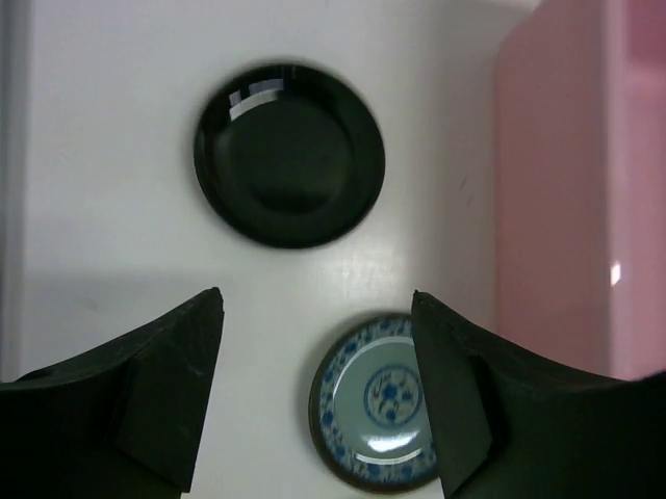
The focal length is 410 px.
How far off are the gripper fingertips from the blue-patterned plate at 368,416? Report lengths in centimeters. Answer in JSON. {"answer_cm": 23}
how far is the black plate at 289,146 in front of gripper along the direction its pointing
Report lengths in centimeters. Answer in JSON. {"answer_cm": 19}
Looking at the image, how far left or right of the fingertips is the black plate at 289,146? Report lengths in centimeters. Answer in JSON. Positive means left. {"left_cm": 3}
